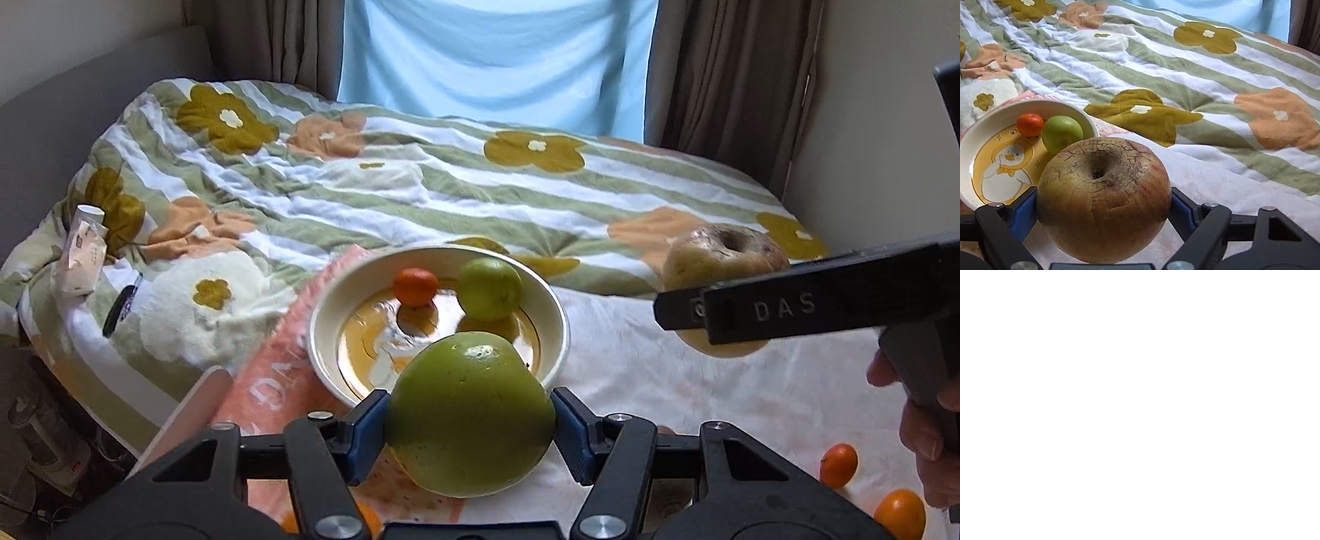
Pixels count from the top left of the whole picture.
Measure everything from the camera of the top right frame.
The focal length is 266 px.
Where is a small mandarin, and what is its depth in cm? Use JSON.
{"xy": [1030, 124], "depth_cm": 36.8}
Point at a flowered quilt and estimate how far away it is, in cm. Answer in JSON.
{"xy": [1169, 70], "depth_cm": 84.6}
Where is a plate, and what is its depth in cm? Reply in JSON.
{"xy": [966, 159], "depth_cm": 34.4}
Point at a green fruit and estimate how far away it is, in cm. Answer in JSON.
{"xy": [1062, 134], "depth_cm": 32.8}
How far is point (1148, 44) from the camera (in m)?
0.96
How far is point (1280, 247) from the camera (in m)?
0.06
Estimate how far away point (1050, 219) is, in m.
0.11
